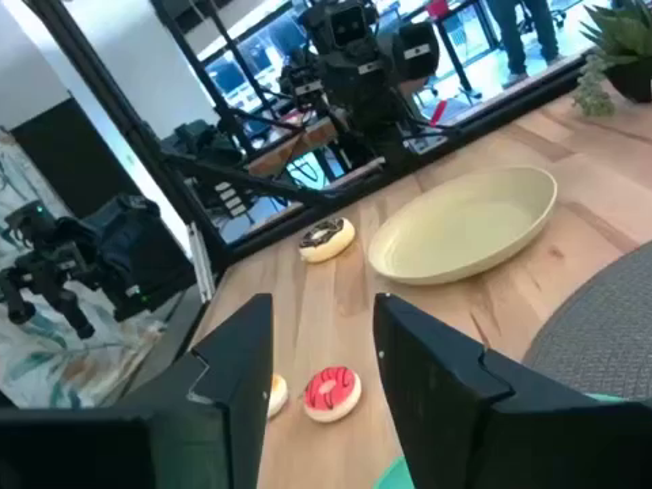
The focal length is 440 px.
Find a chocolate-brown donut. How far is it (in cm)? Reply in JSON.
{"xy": [328, 241], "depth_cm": 60.5}
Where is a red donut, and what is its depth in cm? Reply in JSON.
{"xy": [333, 394], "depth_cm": 34.6}
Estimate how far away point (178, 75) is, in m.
2.453
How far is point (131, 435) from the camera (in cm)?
3.5
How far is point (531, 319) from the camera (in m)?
0.320
